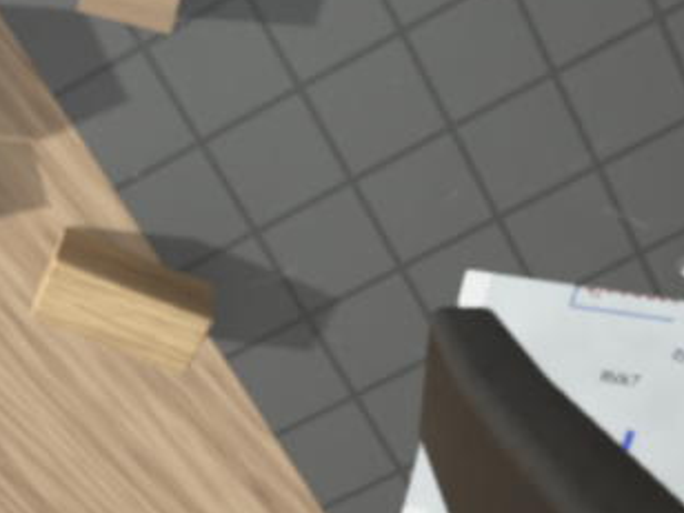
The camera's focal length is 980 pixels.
[request] Depth reading at the block at column 125, row 300, in centimeters? Reply in plain English.
[reply] Somewhere near 36.5cm.
[request] Depth reading at the point at column 283, row 92, in centimeters? Reply in plain English.
[reply] Somewhere near 37.4cm.
[request] Depth reading at the point at column 81, row 94, in centimeters? Reply in plain English.
[reply] Somewhere near 36.3cm.
[request] Depth reading at the point at column 109, row 387, in centimeters? Reply in plain English.
[reply] Somewhere near 41.7cm.
[request] Depth reading at the point at column 527, row 9, in centimeters? Reply in plain English.
[reply] Somewhere near 37.4cm.
[request] Depth reading at the point at column 47, row 176, in centimeters? Reply in plain English.
[reply] Somewhere near 37.5cm.
[request] How long would a straight line from the block at column 125, row 300 to the point at column 283, row 92 be, in centimeters? Reply in plain English.
[reply] Best guess: 9.9cm.
